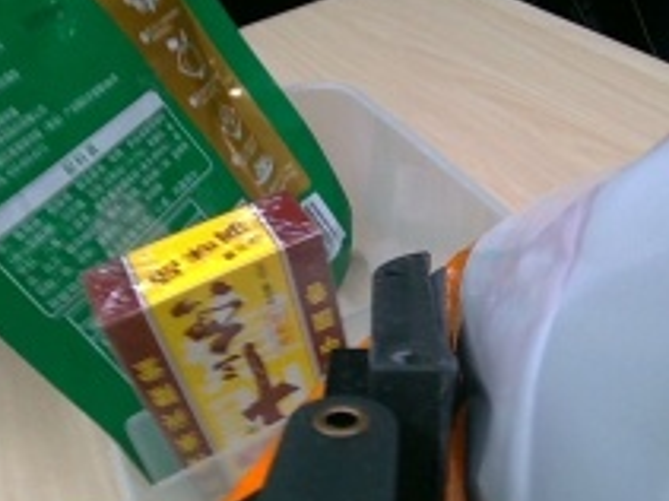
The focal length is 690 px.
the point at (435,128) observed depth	43.9 cm.
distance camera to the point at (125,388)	22.7 cm.
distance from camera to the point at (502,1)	56.8 cm.
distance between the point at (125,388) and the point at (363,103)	14.9 cm.
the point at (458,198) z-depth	25.2 cm.
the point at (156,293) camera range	17.0 cm.
